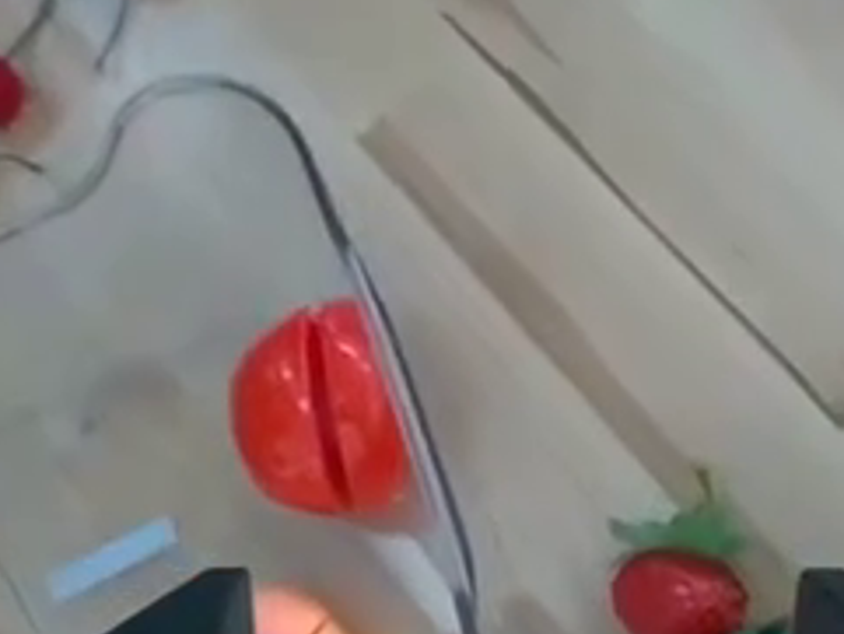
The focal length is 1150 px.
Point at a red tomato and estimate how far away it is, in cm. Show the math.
Position in the image: (316, 415)
Endpoints: (281, 323), (344, 512)
Span in the image = sqrt((344 - 281)^2 + (512 - 323)^2) = 199 px
Real span: about 4.8 cm
Depth = focal length * real span / span in the image = 1150 * 4.8 / 199 = 27.7 cm
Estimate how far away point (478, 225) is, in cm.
32.7
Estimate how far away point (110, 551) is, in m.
0.34
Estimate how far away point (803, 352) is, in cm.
29.7
